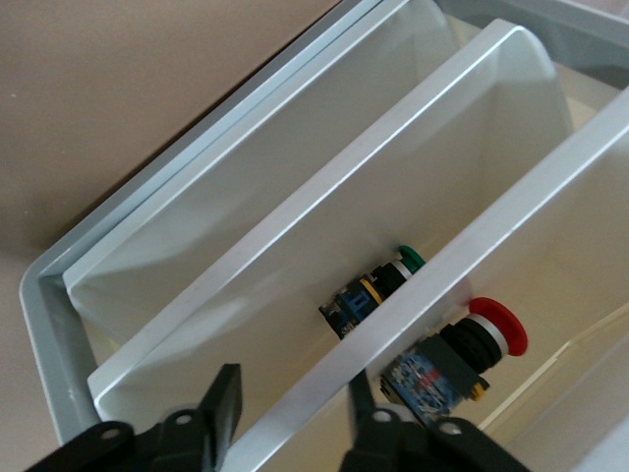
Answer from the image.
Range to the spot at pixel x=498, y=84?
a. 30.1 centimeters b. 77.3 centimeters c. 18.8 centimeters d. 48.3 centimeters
c
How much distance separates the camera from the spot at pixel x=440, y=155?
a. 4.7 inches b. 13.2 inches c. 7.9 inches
c
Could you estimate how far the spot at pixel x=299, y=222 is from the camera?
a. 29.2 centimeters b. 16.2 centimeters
b
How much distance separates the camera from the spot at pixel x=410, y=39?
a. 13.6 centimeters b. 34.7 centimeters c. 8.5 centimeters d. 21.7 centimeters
d
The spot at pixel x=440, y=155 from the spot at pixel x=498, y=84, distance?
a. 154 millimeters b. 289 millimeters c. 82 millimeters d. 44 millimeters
d
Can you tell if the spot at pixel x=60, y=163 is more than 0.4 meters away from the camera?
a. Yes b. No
b
